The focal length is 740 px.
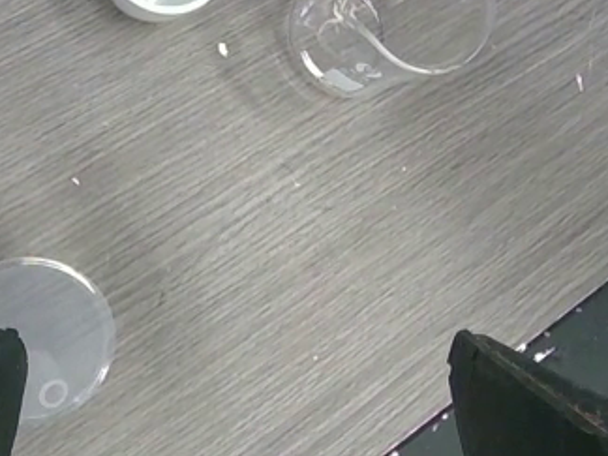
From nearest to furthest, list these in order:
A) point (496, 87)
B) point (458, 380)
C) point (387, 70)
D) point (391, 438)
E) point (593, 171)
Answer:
point (458, 380)
point (387, 70)
point (391, 438)
point (496, 87)
point (593, 171)

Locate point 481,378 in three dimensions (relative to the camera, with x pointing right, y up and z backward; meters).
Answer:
(0.031, -0.027, -0.132)

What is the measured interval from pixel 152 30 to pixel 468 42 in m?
0.120

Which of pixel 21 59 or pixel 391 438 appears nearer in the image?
pixel 21 59

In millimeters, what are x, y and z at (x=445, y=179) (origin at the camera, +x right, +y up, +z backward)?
(65, 22, -346)

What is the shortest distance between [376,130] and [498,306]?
10.5cm

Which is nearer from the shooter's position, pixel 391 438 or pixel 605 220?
pixel 391 438

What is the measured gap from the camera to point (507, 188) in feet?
1.184

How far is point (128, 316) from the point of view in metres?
0.286

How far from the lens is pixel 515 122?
362 millimetres

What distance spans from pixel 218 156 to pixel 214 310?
63 mm

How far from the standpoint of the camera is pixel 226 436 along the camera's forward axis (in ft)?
0.991

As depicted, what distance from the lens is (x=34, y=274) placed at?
27.1cm

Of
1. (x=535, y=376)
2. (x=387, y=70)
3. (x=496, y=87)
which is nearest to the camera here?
(x=535, y=376)

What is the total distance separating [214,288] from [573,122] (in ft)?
0.661

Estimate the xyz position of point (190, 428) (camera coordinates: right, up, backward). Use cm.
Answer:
(-4.6, -8.2, -29.6)

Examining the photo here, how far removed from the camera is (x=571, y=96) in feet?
1.236

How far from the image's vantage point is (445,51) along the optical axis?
0.267 m

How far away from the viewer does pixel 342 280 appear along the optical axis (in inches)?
12.76

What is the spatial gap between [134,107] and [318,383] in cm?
13.9

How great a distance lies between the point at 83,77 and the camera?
0.915 feet

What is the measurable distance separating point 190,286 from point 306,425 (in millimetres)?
80

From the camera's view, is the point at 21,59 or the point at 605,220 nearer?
the point at 21,59
